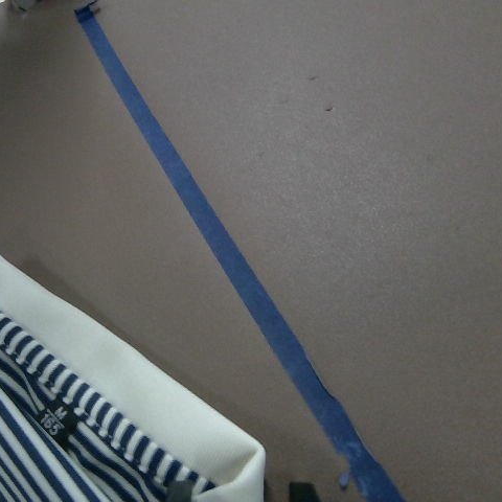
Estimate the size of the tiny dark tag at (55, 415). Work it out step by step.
Physical size ~ 1.5 cm
Edge pixels: (46, 405), (71, 432)
Size in the image = sqrt((71 - 46)**2 + (432 - 405)**2) = 37 px
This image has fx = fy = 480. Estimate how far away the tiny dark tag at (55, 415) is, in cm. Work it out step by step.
Depth = focal length * physical size / size in the image = 480 * 1.5 / 37 = 19.5 cm
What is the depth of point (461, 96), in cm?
20.7
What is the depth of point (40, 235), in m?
0.236
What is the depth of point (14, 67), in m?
0.298
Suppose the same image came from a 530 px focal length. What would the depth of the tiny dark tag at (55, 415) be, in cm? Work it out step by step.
Depth = focal length * physical size / size in the image = 530 * 1.5 / 37 = 21.5 cm
